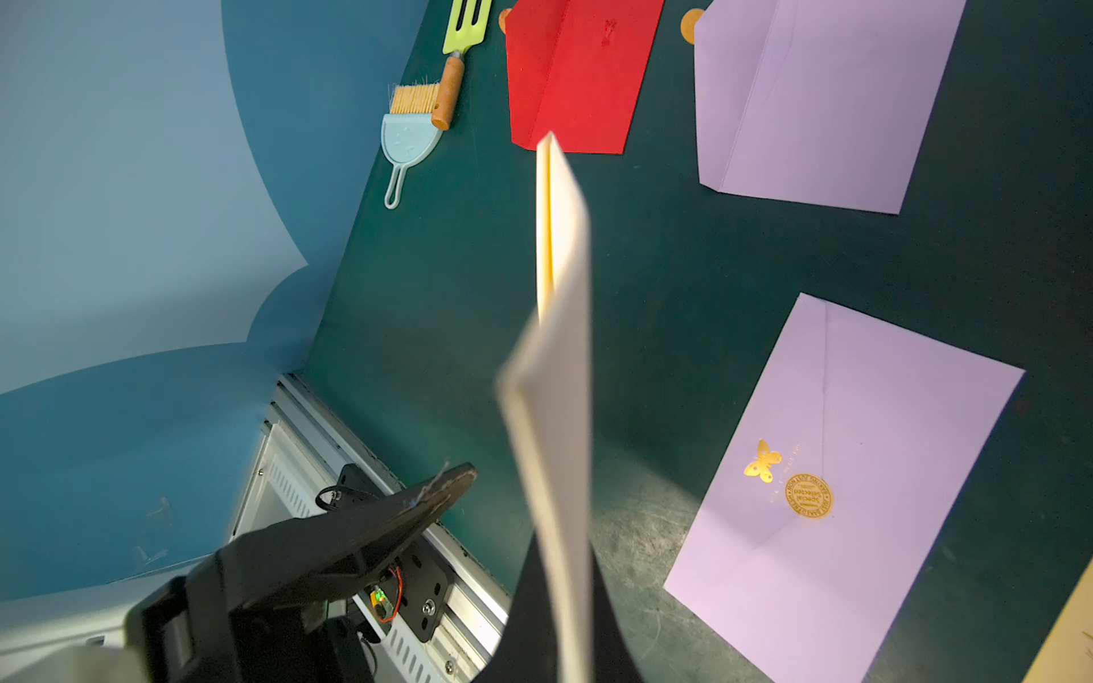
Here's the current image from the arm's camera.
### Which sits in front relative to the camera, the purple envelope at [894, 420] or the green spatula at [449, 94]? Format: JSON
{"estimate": "purple envelope"}

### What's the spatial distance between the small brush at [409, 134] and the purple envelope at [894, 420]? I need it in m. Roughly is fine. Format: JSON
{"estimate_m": 0.56}

